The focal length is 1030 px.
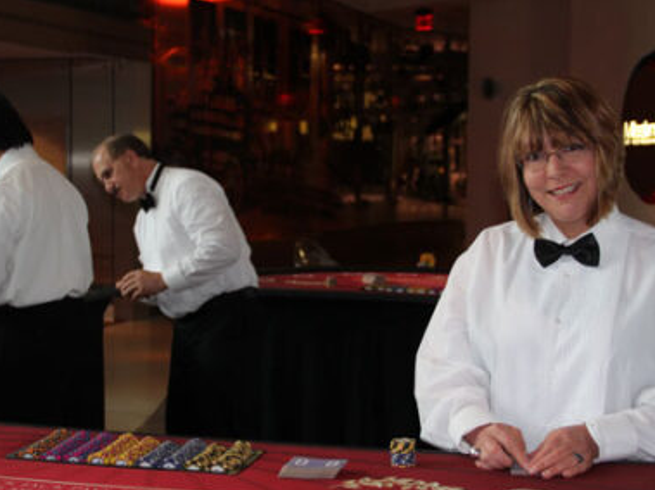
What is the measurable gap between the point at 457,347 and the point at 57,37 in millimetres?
7522

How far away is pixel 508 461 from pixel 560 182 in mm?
528

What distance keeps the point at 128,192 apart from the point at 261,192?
742 centimetres

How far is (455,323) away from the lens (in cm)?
209

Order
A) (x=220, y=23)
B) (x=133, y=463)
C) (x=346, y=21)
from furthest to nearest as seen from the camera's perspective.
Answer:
1. (x=346, y=21)
2. (x=220, y=23)
3. (x=133, y=463)

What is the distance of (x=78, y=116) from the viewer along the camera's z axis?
33.3ft

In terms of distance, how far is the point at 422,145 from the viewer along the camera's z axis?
16591 mm

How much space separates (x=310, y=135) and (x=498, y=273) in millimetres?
11431

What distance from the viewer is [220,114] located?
11.2 meters

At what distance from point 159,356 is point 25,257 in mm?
4883

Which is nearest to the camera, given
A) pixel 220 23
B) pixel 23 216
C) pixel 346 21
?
pixel 23 216

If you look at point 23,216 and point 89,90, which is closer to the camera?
point 23,216

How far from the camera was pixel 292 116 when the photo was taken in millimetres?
12879

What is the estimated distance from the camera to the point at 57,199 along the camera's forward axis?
12.8 feet

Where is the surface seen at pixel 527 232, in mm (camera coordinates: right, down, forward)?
(399, -26, 2065)

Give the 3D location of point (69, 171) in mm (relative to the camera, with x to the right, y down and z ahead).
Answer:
(-2570, -733, 10239)

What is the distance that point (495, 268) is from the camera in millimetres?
2081

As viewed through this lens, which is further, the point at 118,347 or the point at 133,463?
the point at 118,347

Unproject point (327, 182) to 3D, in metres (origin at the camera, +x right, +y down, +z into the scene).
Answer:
(0.00, -0.85, 13.90)

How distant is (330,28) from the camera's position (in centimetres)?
1389

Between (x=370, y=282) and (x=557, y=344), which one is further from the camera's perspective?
(x=370, y=282)

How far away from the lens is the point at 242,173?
11599mm

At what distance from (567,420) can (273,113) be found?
418 inches
